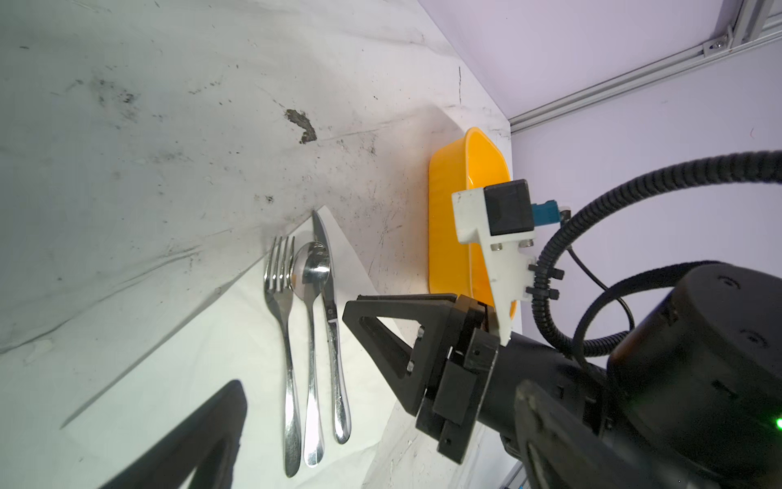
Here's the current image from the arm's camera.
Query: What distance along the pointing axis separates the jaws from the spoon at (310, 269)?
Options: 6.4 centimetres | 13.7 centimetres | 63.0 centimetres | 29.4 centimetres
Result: 13.7 centimetres
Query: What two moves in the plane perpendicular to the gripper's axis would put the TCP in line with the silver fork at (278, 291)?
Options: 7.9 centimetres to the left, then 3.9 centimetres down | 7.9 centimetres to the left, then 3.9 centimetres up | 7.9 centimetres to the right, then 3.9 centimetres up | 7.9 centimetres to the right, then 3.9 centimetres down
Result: 7.9 centimetres to the left, then 3.9 centimetres down
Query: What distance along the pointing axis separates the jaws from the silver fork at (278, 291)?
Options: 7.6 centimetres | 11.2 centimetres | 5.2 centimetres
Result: 11.2 centimetres
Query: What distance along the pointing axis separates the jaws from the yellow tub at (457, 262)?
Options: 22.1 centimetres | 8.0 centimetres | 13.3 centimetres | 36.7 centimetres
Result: 22.1 centimetres
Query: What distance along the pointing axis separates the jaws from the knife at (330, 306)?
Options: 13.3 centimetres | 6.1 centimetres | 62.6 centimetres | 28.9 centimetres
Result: 13.3 centimetres
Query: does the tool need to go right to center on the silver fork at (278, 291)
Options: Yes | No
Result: No
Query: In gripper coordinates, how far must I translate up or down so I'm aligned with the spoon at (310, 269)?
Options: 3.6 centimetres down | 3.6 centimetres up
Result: 3.6 centimetres down
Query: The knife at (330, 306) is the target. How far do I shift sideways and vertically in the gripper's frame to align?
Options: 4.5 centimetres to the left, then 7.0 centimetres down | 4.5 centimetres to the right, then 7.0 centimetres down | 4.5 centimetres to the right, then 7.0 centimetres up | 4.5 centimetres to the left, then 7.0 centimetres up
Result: 4.5 centimetres to the left, then 7.0 centimetres down
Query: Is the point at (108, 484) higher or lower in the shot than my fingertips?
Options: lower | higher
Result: lower
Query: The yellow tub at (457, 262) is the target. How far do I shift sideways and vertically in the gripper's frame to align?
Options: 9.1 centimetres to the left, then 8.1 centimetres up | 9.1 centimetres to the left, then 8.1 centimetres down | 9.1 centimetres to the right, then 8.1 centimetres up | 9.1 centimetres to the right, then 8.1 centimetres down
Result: 9.1 centimetres to the right, then 8.1 centimetres down
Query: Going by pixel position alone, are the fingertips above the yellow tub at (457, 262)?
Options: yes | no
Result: no
